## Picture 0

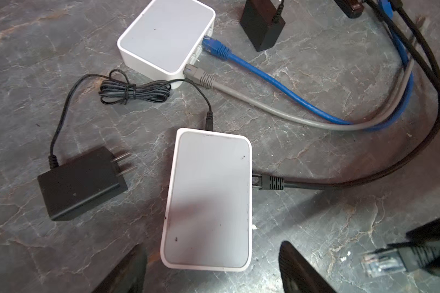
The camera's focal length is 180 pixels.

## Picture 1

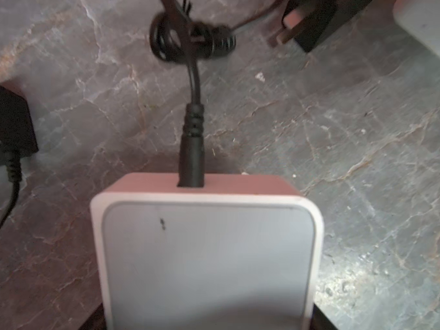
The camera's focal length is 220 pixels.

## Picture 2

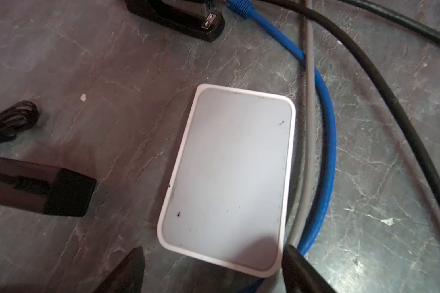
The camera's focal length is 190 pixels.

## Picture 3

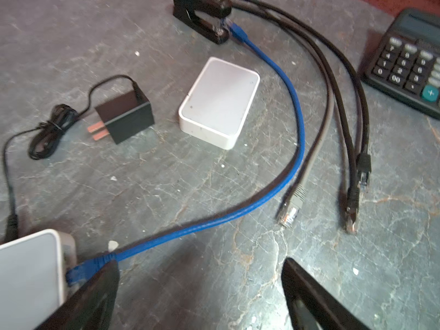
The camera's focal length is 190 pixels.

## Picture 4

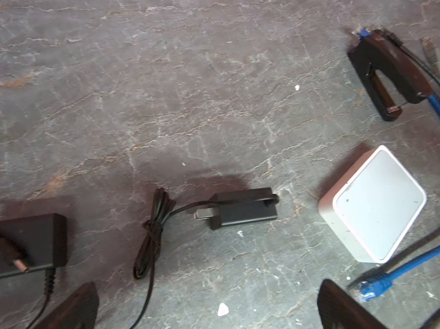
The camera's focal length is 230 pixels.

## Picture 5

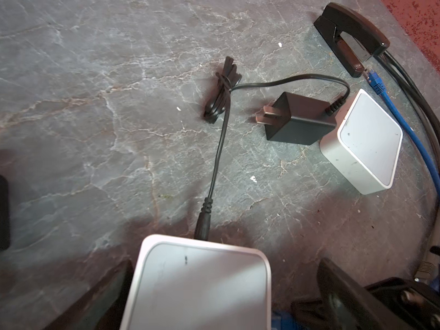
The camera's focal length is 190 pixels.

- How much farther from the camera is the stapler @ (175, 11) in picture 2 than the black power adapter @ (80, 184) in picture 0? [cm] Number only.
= 4.6
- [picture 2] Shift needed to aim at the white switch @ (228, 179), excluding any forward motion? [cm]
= right by 1.1 and up by 2.1
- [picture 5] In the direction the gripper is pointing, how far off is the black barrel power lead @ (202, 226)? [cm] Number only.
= 2.8
